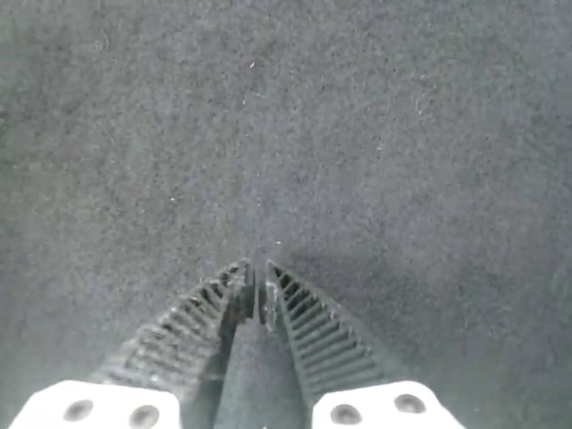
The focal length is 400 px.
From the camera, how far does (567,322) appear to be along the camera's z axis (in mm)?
127

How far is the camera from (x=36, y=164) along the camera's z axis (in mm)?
145

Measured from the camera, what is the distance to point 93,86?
0.146 metres

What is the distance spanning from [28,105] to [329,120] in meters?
0.108

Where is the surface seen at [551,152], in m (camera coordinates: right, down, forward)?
(0.090, -0.019, 0.134)

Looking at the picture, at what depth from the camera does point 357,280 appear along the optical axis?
0.429 ft

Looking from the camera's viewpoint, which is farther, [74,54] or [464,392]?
[74,54]

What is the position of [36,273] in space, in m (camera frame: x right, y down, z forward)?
(-0.084, 0.022, 0.140)

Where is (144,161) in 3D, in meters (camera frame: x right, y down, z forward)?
(-0.048, -0.017, 0.142)

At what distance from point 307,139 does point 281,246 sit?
0.124ft

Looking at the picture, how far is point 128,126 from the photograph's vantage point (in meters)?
0.144

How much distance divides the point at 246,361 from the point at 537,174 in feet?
0.372

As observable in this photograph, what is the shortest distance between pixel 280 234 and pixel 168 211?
0.040 m

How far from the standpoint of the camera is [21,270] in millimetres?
141

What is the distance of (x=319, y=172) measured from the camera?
139 millimetres

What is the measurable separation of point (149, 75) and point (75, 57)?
29 millimetres

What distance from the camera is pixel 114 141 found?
0.144 metres

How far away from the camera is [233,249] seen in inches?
5.33

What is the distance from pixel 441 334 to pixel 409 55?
0.093m
